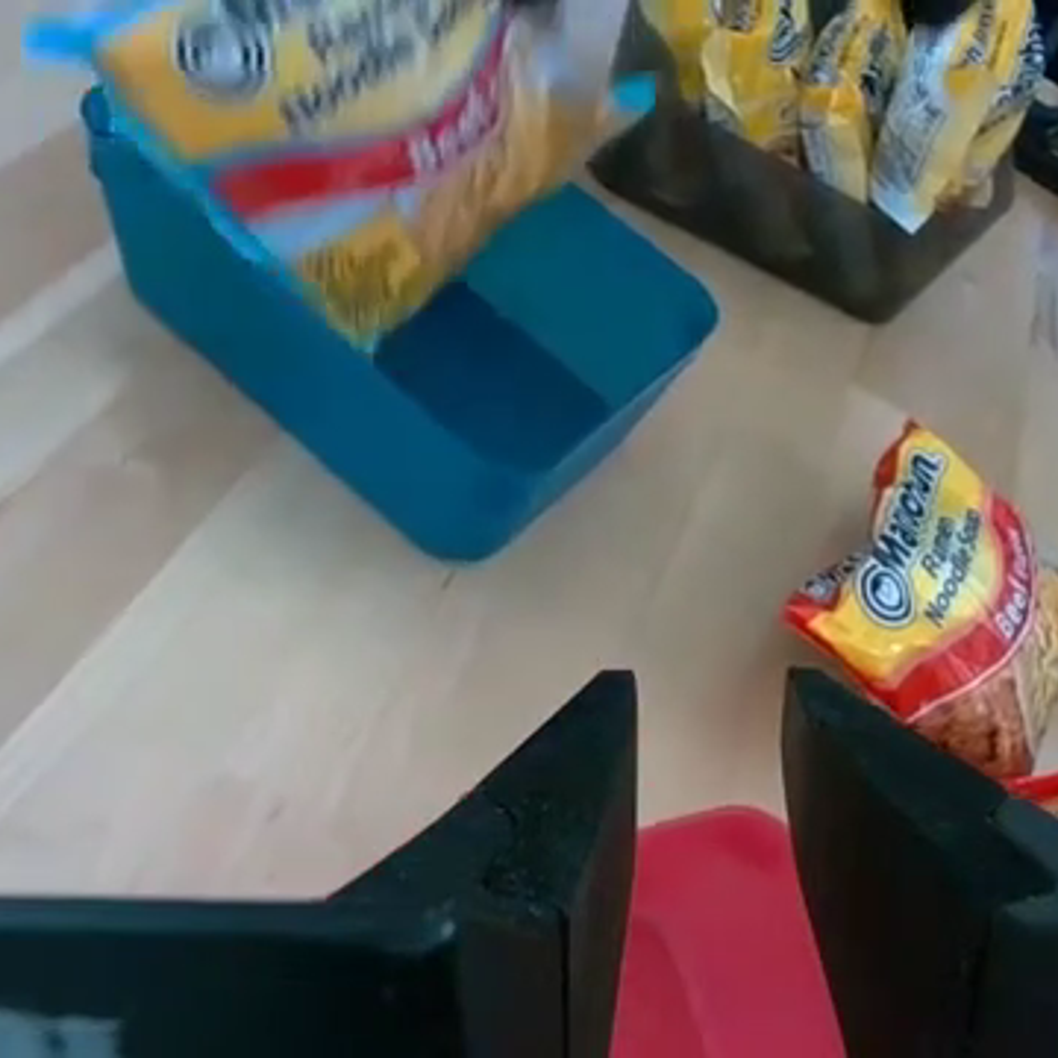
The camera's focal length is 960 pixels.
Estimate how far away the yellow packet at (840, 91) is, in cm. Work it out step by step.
Real size ≈ 3.7 cm
Opposite edges: (806, 82), (886, 103)
Apparent size = √((886 − 806)² + (103 − 82)²) = 83 px
Depth = focal length × real size / apparent size = 960 × 3.7 / 83 = 42.8 cm
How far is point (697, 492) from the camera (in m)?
0.380
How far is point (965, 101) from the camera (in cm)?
38.7
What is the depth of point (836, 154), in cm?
42.6
